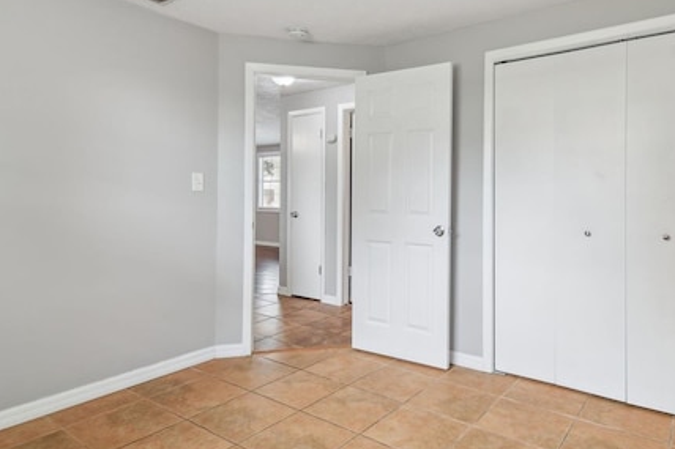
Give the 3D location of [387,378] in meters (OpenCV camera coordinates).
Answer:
(0.33, 0.98, 2.95)

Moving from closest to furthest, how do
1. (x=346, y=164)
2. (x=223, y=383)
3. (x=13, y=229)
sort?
(x=13, y=229), (x=223, y=383), (x=346, y=164)

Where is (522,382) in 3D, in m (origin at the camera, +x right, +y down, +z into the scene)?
(1.17, 0.98, 2.81)

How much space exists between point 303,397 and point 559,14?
2718 mm

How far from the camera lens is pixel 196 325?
3.28m

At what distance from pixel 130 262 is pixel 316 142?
8.58 ft

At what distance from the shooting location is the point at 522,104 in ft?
8.98

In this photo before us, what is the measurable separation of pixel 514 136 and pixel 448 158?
440mm

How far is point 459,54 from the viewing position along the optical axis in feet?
9.94

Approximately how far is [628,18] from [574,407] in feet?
7.13

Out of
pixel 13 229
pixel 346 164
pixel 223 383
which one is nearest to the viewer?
pixel 13 229

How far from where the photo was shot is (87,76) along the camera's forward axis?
2.65 metres

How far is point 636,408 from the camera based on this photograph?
7.88ft

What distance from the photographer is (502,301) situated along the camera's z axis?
9.52 ft

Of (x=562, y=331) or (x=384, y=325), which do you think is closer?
(x=562, y=331)

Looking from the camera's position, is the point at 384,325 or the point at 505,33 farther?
the point at 384,325

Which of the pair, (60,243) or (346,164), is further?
(346,164)

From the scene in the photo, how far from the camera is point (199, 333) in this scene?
3.31 metres

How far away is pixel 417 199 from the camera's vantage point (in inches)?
123

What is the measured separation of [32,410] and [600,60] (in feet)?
11.7

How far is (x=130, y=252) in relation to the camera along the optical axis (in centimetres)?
290

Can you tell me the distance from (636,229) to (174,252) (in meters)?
2.80

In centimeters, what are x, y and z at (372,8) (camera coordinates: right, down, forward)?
(23, -134, 275)
